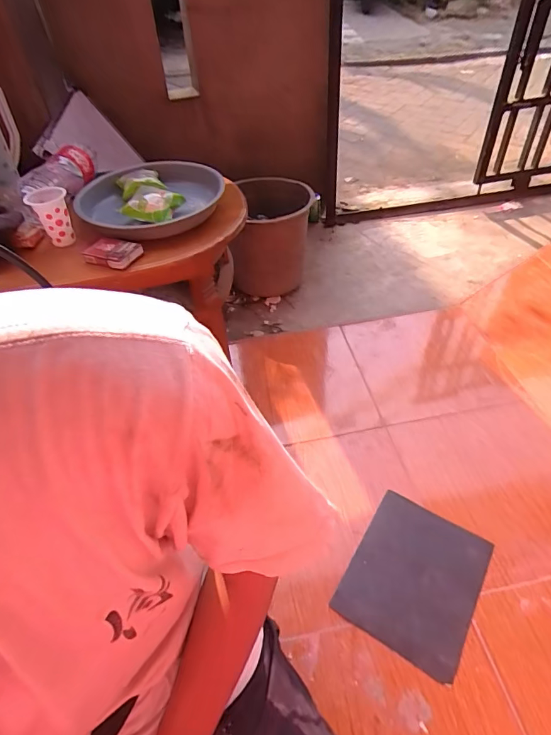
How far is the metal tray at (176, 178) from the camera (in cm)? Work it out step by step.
Opposite edges: (73, 208), (225, 189)
Physical size ≈ 32.1 cm
Size in the image = √((225 − 73)² + (208 − 189)²) = 153 px
Focal length ≈ 430 px
Distance = focal length × physical size ÷ size in the image = 430 × 32.1 ÷ 153 = 90.2 cm
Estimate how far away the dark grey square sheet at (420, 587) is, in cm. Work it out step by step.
Opposite edges: (452, 522), (388, 648)
Physical size ≈ 27.3 cm
Size in the image = √((452 − 388)² + (648 − 522)²) = 141 px
Distance = focal length × physical size ÷ size in the image = 430 × 27.3 ÷ 141 = 83.3 cm
